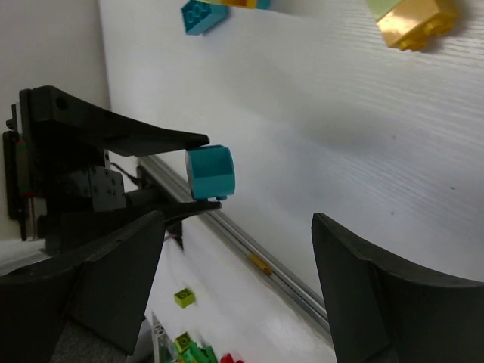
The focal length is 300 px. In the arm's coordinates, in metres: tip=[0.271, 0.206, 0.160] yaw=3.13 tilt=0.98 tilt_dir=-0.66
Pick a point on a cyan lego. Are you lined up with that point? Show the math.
Cyan lego: at (202, 17)
Spot straight below the gripper: (381, 164)
Offset right in the image ≈ -0.222 m
Offset up in the image ≈ 0.130 m
Image right, in the arm's axes = (cos(yaw), sin(yaw)) = (cos(3.13), sin(3.13)) = (-1.000, 0.012)
Image up, in the arm's axes = (-sin(yaw), cos(yaw)) = (-0.012, -1.000)
Move = offset right * image right + offset up * image up = -0.222 * (-1.000, 0.012) + 0.130 * (-0.012, -1.000) = (0.220, -0.133) m
New position = tip + move = (0.271, 0.206) + (0.220, -0.133) = (0.491, 0.073) m
Distance to move = sqrt(0.220^2 + (-0.133)^2) = 0.257 m
Lined up (within 0.02 m)? 0.257 >= 0.02, so no
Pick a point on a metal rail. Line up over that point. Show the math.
Metal rail: at (283, 280)
Spot straight below the gripper: (381, 164)
Offset right in the image ≈ -0.103 m
Offset up in the image ≈ -0.175 m
Image right, in the arm's axes = (cos(yaw), sin(yaw)) = (cos(3.13), sin(3.13)) = (-1.000, 0.012)
Image up, in the arm's axes = (-sin(yaw), cos(yaw)) = (-0.012, -1.000)
Move = offset right * image right + offset up * image up = -0.103 * (-1.000, 0.012) + (-0.175) * (-0.012, -1.000) = (0.105, 0.174) m
New position = tip + move = (0.271, 0.206) + (0.105, 0.174) = (0.376, 0.380) m
Distance to move = sqrt(0.105^2 + 0.174^2) = 0.203 m
Already lined up (within 0.02 m)? 0.203 >= 0.02, so no
